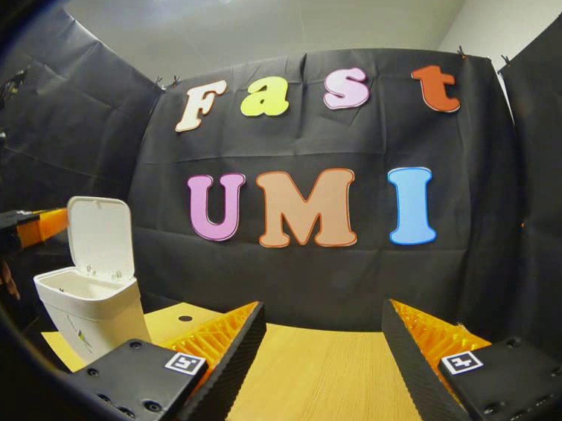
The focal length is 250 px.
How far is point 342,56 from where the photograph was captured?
3.266 feet

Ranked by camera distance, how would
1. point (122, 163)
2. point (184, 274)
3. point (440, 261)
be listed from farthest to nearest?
point (122, 163), point (184, 274), point (440, 261)

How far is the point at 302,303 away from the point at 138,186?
1208 millimetres

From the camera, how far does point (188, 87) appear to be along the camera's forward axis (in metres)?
1.388

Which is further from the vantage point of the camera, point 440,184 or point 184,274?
point 184,274

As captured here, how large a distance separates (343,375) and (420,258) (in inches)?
20.09

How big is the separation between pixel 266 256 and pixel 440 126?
90.1cm

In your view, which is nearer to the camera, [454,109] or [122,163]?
[454,109]

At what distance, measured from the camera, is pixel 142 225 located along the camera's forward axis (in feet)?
4.069

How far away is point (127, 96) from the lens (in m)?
1.269

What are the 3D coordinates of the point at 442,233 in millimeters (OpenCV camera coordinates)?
(550, 87, 709)

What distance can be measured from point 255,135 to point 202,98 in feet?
1.877

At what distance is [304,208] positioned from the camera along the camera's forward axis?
0.912 metres

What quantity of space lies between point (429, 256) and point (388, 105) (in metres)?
0.698

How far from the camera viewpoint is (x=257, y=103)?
3.644ft

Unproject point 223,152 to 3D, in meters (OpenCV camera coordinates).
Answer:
(-0.274, -0.310, 1.107)

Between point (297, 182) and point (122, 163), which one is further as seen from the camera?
point (122, 163)

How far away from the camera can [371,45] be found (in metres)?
1.766

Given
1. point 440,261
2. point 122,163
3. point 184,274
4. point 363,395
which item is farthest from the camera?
point 122,163

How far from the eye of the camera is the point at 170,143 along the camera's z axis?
129.2 cm

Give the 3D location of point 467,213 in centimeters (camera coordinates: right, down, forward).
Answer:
(64.4, 0.6, 67.9)

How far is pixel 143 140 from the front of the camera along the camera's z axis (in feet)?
4.686

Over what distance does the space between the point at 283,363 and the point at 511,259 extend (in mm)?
888
